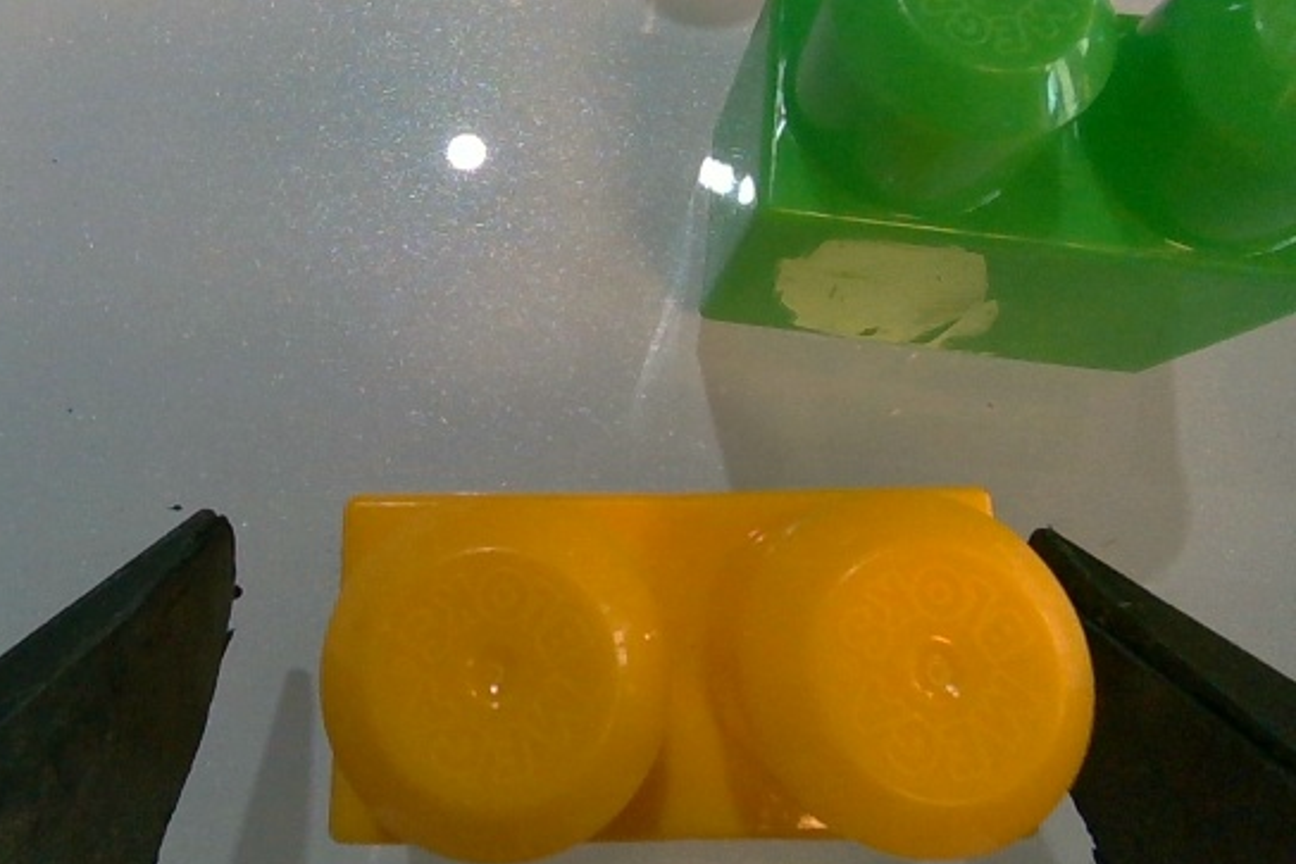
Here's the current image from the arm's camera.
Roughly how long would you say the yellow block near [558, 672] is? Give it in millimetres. 55 millimetres
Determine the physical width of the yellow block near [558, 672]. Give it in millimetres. 28 millimetres
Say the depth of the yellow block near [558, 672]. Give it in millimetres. 66 millimetres
